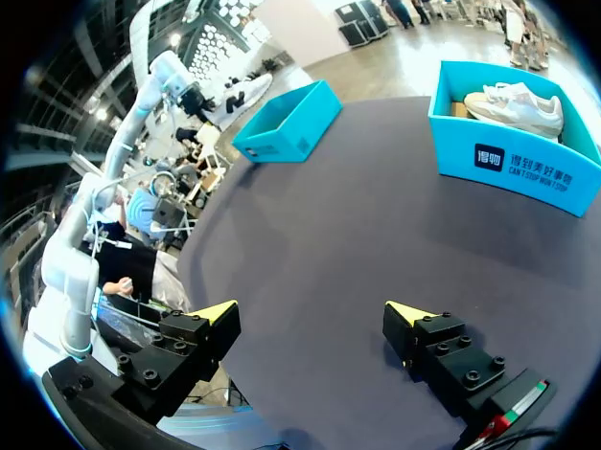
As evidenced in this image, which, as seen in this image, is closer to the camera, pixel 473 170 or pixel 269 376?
pixel 473 170

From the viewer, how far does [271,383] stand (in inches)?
12.89

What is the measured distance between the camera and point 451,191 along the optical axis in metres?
0.298

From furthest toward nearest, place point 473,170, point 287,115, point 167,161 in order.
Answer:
point 167,161 → point 287,115 → point 473,170

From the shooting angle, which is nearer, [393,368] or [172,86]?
[393,368]

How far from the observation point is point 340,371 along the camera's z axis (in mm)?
271

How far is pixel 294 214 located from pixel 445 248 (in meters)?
0.367

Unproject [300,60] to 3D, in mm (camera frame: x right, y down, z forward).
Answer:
(-87, -4742, 4391)

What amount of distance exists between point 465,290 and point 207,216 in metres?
1.008

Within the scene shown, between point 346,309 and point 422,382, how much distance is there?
0.188 metres

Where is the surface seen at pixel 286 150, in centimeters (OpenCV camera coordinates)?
(-4.8, -23.6, 61.2)

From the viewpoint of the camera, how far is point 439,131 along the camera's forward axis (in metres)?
0.244

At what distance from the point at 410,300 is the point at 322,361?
188 millimetres

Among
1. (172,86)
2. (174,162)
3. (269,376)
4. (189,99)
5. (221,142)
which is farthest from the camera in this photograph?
(221,142)

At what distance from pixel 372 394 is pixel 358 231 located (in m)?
0.309

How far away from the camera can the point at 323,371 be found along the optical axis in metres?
0.287

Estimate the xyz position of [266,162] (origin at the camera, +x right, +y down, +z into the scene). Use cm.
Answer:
(-13.8, -25.5, 78.6)

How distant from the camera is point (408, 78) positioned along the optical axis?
183.9cm

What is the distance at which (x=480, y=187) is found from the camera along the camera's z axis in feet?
0.854

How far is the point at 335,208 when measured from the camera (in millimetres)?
454

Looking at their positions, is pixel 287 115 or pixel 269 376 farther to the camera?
pixel 287 115

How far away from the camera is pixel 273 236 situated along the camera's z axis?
537 millimetres

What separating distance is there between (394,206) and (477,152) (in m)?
0.199
